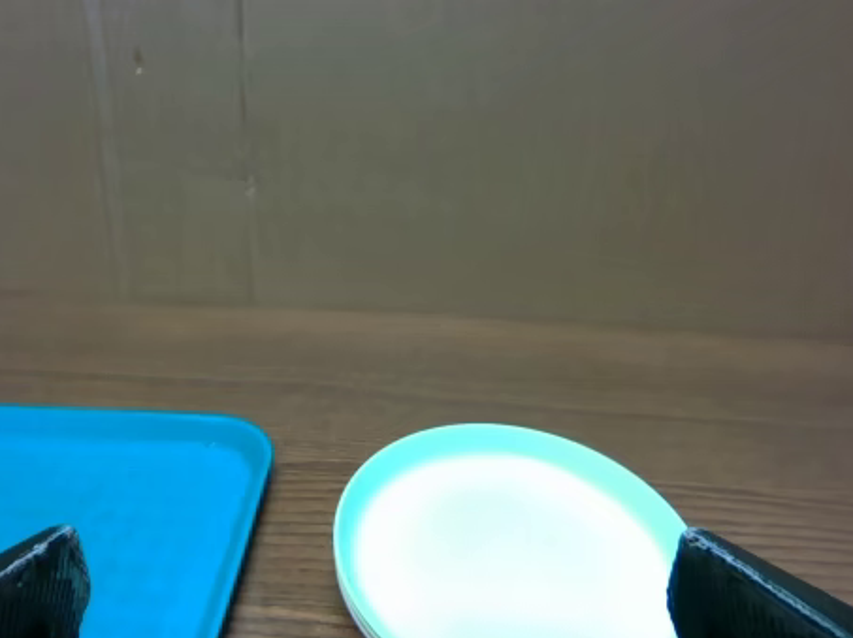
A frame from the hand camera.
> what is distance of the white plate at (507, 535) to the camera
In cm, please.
33.2 cm.
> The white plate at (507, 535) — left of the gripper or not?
no
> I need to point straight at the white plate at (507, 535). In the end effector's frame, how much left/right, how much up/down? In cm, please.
Right: 7.1 cm, then down: 16.5 cm.
